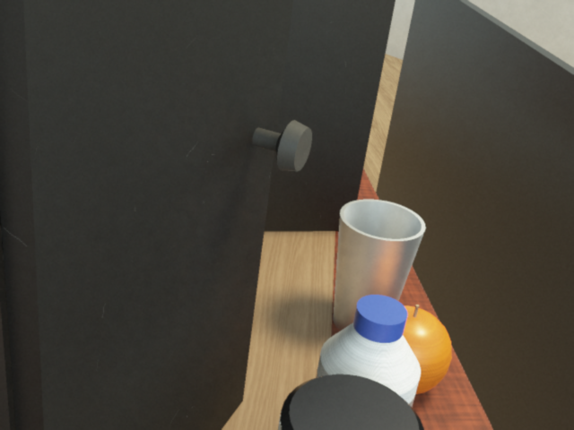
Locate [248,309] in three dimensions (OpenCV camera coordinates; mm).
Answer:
(-25, 62, 463)

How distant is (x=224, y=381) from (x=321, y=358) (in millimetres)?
72

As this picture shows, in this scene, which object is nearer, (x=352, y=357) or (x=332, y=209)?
(x=352, y=357)

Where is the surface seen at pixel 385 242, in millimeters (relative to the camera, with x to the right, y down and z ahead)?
(75, 21, 545)

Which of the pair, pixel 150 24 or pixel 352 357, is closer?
pixel 150 24

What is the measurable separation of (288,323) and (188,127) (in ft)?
1.06

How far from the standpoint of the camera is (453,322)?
4.321 feet

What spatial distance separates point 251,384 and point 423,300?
21.0 centimetres

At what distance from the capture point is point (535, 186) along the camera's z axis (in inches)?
41.11

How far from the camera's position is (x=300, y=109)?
0.68 m

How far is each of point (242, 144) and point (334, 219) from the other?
0.38m

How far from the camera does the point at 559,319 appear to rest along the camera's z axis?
963 mm

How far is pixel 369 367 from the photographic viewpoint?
40.8 cm

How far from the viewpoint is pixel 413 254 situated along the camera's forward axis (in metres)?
0.57

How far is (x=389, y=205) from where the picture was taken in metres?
0.60

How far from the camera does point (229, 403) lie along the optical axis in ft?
1.58

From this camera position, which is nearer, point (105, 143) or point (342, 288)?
point (105, 143)
